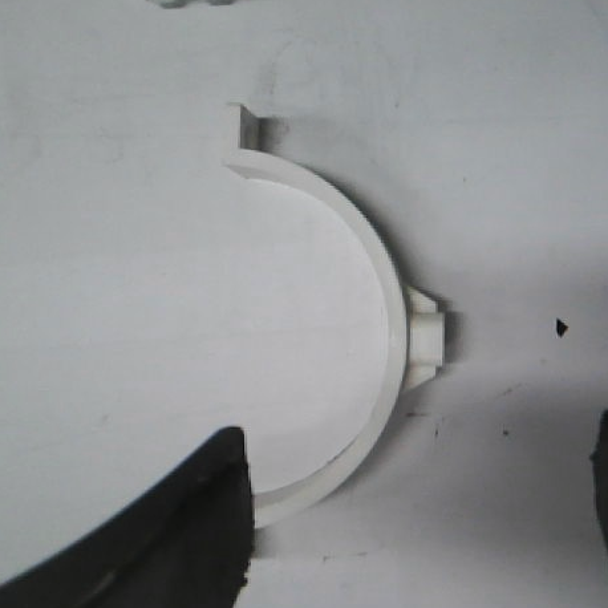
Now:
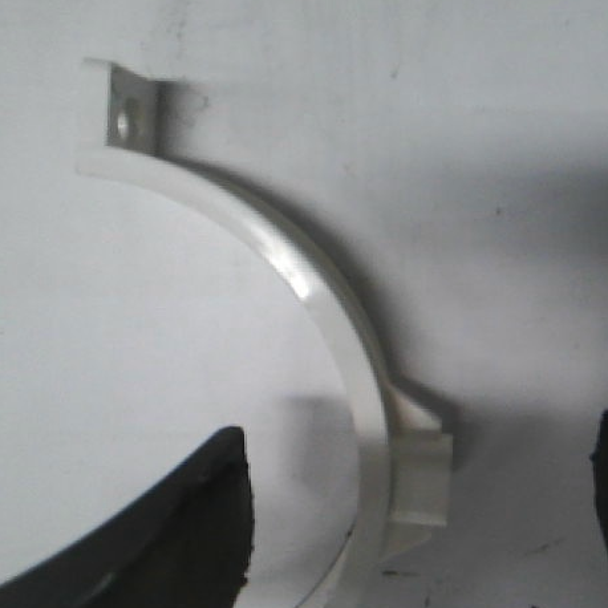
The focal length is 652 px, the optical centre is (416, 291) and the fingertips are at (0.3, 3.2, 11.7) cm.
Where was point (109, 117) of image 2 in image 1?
[240, 133]
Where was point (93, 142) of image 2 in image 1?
[231, 146]
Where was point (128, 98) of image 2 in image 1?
[246, 124]
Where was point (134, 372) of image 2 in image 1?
[244, 293]
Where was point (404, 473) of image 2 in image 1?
[415, 329]
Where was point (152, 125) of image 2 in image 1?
[257, 141]
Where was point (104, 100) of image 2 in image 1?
[238, 123]
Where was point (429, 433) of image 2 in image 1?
[429, 309]
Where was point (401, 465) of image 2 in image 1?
[413, 327]
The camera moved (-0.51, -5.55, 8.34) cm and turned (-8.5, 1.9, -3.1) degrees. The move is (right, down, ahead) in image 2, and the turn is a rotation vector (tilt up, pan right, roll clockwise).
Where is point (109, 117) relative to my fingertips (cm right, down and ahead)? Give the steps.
Match in image 1: (240, 133)
Lens distortion: small
Without the rotation = (240, 133) rotated by (8.5, -1.9, 3.1) degrees = (219, 13)
Parallax in x = 219 - 109 = 110 px
Pixels from centre = 219 - 416 = -197 px
Depth = (focal length · move right - pixels from centre · move ahead) / parallax = (652 · (-0.51) - (-197) · 8.34) / 110 = (-332.52 - (-1642.98)) / 110 = 1310.46 / 110 = 11.9 cm
Right of the camera = (x - centre x) · depth / focal length = (109 - 416) · 11.9 / 652 = -5.6 cm
Down from the camera = (y - centre y) · depth / focal length = (117 - 291) · 11.9 / 652 = -3.2 cm
Offset = (right, down, depth) - fingertips = (-5.6, -3.2, 11.9) - (0.3, 3.2, 11.7) = (-5.9, -6.4, 0.2) cm
Would the fingertips close on that exact spot? no
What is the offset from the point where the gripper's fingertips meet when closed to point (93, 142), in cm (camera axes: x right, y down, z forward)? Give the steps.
Match in image 1: (231, 146)
Lens distortion: small
Without the rotation = (231, 146) rotated by (8.5, -1.9, 3.1) degrees = (209, 27)
Parallax in x = 209 - 93 = 116 px
Pixels from centre = 209 - 416 = -207 px
Depth = (focal length · move right - pixels from centre · move ahead) / parallax = (652 · (-0.51) - (-207) · 8.34) / 116 = (-332.52 - (-1726.38)) / 116 = 1393.86 / 116 = 12.0 cm
Right of the camera = (x - centre x) · depth / focal length = (93 - 416) · 12.0 / 652 = -5.9 cm
Down from the camera = (y - centre y) · depth / focal length = (142 - 291) · 12.0 / 652 = -2.7 cm
Offset = (right, down, depth) - fingertips = (-5.9, -2.7, 12.0) - (0.3, 3.2, 11.7) = (-6.2, -5.9, 0.3) cm
Would the fingertips close on that exact spot? no
